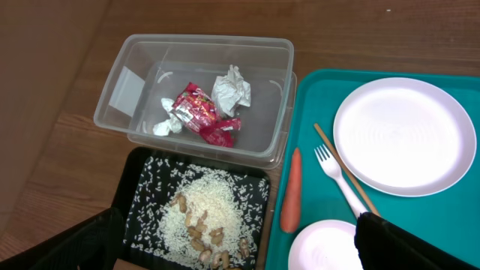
**Question:** Sliding the black tray at <132, 255> straight sideways out of the frame, which way is the shorter trip, right or left?
**Answer:** Left

**Question:** To push the black tray at <132, 255> off the nearer of the photo's left and right edges, which side of it do I poke, left or right?
**Answer:** Right

**Question:** From the camera's perspective, should a hand pushing the orange carrot sideways away from the gripper start on its right or left side?
**Answer:** Left

**Question:** Hand placement for shoving the orange carrot toward the gripper: left or right side of it, from the camera's view?
**Answer:** Right

